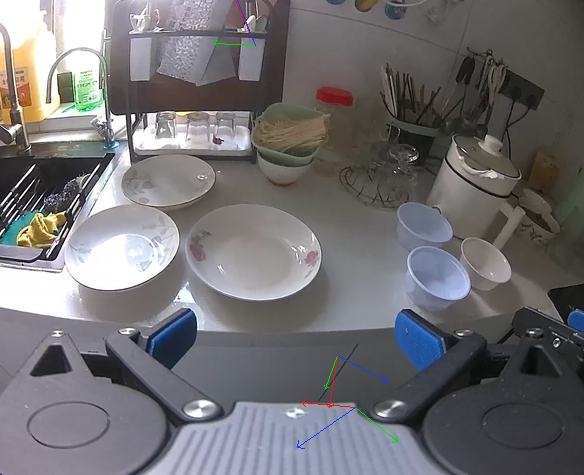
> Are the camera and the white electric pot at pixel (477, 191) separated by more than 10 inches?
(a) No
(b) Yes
b
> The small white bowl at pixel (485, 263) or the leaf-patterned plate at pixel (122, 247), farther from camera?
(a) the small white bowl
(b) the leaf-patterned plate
a
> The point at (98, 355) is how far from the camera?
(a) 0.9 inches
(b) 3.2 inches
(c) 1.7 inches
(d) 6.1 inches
b
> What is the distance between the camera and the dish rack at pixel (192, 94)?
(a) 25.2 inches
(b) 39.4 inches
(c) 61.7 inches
a
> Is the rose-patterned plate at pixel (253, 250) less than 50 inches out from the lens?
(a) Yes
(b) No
a
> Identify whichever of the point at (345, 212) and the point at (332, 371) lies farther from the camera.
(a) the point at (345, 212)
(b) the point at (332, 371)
a
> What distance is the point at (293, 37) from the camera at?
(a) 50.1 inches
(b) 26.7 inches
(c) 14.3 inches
b
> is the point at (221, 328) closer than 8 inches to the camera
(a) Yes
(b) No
b
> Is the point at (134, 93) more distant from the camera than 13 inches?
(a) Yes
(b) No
a
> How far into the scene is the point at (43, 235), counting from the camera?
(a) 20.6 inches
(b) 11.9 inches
a
